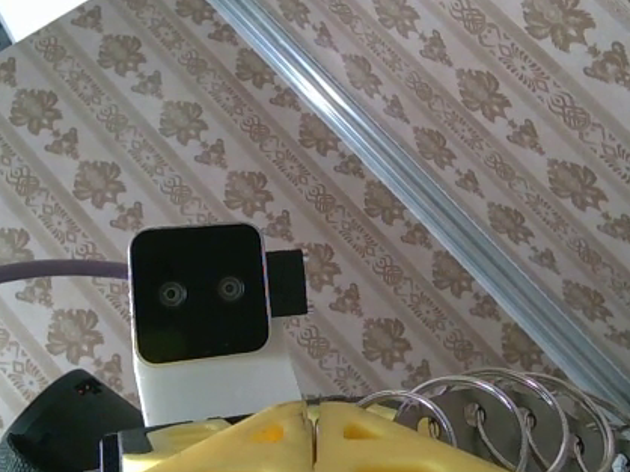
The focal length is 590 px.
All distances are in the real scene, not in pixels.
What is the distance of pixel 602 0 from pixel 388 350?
0.486 metres

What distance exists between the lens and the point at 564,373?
0.815 m

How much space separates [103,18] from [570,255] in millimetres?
708

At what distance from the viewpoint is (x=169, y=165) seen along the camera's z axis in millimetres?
795

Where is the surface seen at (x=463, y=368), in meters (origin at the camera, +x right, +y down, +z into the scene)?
(0.197, 0.176, 0.794)

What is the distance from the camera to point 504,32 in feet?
1.807

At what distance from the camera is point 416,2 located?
1.986ft

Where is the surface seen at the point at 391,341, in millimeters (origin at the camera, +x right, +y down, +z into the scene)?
(100, 138, 787)

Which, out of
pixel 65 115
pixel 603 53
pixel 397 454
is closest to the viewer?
pixel 397 454

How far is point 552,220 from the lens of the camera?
0.690 m

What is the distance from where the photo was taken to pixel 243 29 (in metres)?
0.854

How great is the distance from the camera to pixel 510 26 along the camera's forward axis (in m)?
0.540

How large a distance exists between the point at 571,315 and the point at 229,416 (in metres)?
0.712

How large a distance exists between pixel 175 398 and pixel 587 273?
0.642 metres

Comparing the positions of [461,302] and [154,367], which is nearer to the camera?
[154,367]

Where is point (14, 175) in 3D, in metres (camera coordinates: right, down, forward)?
(-0.391, -0.078, 0.752)

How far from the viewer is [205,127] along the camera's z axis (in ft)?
2.683

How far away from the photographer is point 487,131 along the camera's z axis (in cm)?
66.7

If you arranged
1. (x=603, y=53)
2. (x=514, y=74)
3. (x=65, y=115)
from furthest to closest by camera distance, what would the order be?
(x=65, y=115), (x=514, y=74), (x=603, y=53)

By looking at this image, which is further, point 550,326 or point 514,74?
point 550,326

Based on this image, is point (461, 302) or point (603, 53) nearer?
point (603, 53)

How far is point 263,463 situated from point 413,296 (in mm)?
751

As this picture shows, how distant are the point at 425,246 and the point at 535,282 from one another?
0.154 m
